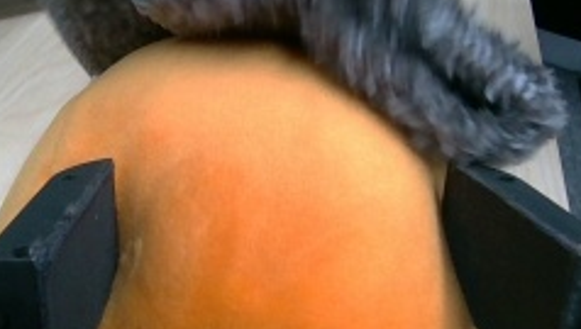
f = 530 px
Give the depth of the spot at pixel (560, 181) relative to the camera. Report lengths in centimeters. 25.5 centimeters
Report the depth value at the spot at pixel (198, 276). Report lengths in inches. 3.1 inches
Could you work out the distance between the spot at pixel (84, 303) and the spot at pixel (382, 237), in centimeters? 4.6 centimeters
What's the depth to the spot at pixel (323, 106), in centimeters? 10.3 centimeters
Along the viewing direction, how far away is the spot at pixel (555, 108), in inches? 4.1 inches
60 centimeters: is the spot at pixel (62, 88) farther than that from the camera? no
